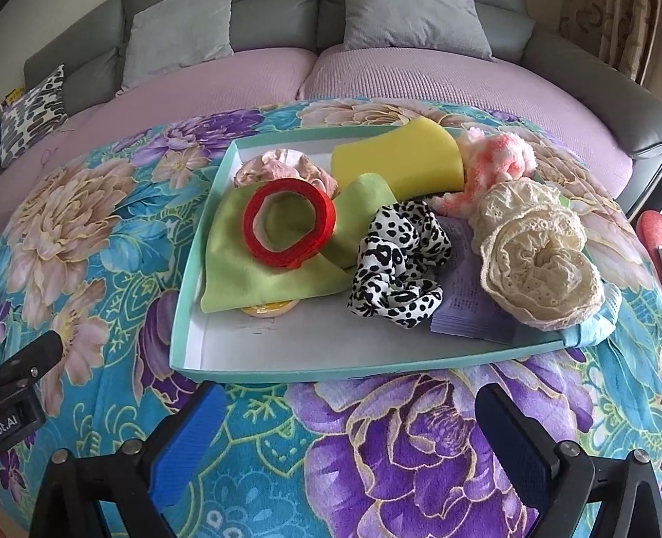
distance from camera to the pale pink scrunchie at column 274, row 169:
7 inches.
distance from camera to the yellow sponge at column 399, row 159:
8 inches.
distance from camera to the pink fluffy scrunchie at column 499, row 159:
7 inches.
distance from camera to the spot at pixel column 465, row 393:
6 inches.
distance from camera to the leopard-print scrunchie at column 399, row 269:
6 inches.
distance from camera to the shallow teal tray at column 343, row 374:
6 inches.
